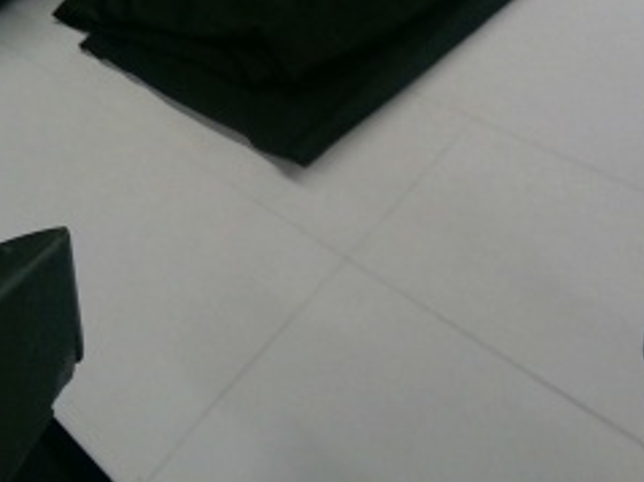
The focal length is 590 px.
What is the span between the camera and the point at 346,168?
0.251 metres

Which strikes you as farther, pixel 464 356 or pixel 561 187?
pixel 561 187

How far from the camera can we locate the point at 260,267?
0.740 ft

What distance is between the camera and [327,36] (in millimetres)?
273

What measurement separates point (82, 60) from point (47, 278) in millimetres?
271

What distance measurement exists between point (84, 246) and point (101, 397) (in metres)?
0.068

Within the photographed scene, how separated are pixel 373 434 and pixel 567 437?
58 mm

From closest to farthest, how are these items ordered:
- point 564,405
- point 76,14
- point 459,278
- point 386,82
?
point 564,405, point 459,278, point 386,82, point 76,14

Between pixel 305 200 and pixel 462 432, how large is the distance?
0.353 ft

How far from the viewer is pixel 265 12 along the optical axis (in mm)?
291

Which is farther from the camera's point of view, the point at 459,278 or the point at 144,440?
the point at 459,278

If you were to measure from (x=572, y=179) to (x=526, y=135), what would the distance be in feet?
0.094

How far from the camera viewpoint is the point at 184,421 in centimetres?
19.4

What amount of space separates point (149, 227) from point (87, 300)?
0.038m

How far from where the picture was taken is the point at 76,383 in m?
0.204

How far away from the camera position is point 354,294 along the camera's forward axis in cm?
21.6

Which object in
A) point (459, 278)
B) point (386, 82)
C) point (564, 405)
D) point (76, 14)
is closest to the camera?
point (564, 405)

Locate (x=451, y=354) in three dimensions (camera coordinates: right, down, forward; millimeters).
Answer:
(43, 38, 200)

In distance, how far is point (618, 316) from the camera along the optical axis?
0.665 ft

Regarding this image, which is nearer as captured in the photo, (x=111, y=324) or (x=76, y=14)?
(x=111, y=324)

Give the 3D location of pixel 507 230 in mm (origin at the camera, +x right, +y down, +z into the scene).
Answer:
(71, -4, 227)

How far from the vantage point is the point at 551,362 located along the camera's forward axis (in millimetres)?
196

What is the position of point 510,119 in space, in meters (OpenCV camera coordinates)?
(0.084, -0.054, 0.260)
